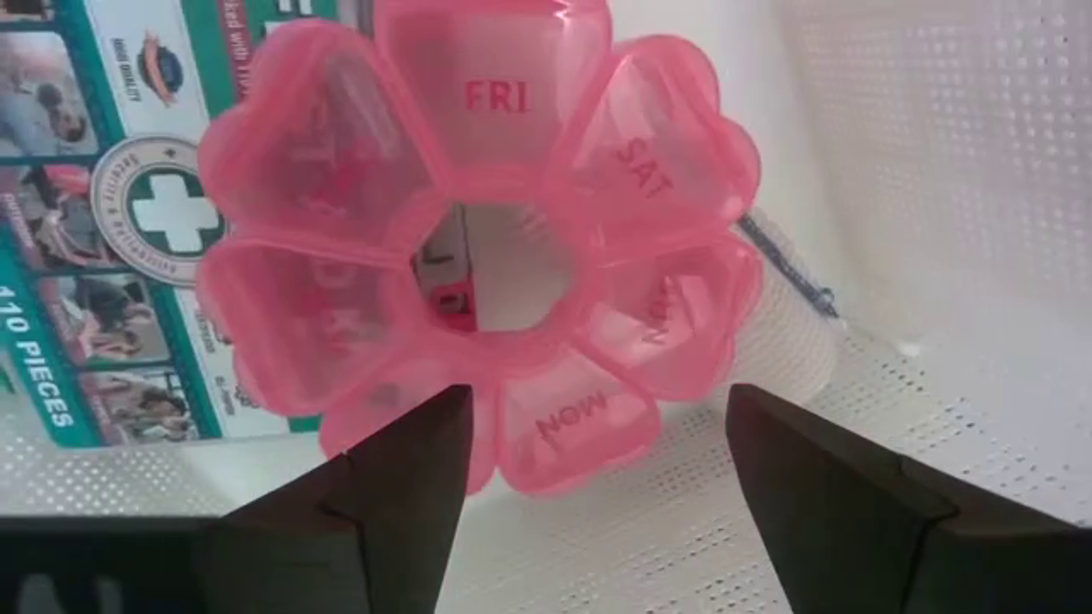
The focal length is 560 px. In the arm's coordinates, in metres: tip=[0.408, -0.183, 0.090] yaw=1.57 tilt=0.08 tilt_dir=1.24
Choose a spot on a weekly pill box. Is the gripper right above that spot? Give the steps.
Weekly pill box: at (483, 248)
Where the gripper would land: (583, 350)
Gap right in the image ≈ -0.024 m
Gap up in the image ≈ 0.015 m
Image right, in the arm's axes = (cos(yaw), sin(yaw)) = (cos(1.57), sin(1.57)) = (0.001, 1.000)
Image up, in the arm's axes = (-sin(yaw), cos(yaw)) = (-1.000, 0.001)
Move = gap right × image right + gap up × image up = -0.024 × (0.001, 1.000) + 0.015 × (-1.000, 0.001) = (-0.015, -0.024) m
Target = tip + move = (0.408, -0.183) + (-0.015, -0.024) = (0.393, -0.207) m
Distance to move = √((-0.015)² + (-0.024)²) = 0.028 m
Lined up (within 0.02 m)? 0.028 ≥ 0.02, so no
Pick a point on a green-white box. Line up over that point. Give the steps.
Green-white box: at (118, 256)
Where the gripper would land: (583, 350)
Gap right in the image ≈ -0.111 m
Gap up in the image ≈ 0.020 m
Image right, in the arm's axes = (cos(yaw), sin(yaw)) = (cos(1.57), sin(1.57)) = (0.001, 1.000)
Image up, in the arm's axes = (-sin(yaw), cos(yaw)) = (-1.000, 0.001)
Move = gap right × image right + gap up × image up = -0.111 × (0.001, 1.000) + 0.020 × (-1.000, 0.001) = (-0.020, -0.111) m
Target = tip + move = (0.408, -0.183) + (-0.020, -0.111) = (0.388, -0.294) m
Distance to move = √((-0.020)² + (-0.111)²) = 0.113 m
Lined up to begin with (within 0.02 m)? 0.113 ≥ 0.02, so no
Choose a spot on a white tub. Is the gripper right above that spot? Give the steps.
White tub: at (956, 188)
Where the gripper would land: (583, 350)
Gap right in the image ≈ 0.110 m
Gap up in the image ≈ 0.032 m
Image right, in the arm's axes = (cos(yaw), sin(yaw)) = (cos(1.57), sin(1.57)) = (0.001, 1.000)
Image up, in the arm's axes = (-sin(yaw), cos(yaw)) = (-1.000, 0.001)
Move = gap right × image right + gap up × image up = 0.110 × (0.001, 1.000) + 0.032 × (-1.000, 0.001) = (-0.032, 0.110) m
Target = tip + move = (0.408, -0.183) + (-0.032, 0.110) = (0.376, -0.073) m
Distance to move = √((-0.032)² + 0.110²) = 0.115 m
Lined up (within 0.02 m)? 0.115 ≥ 0.02, so no
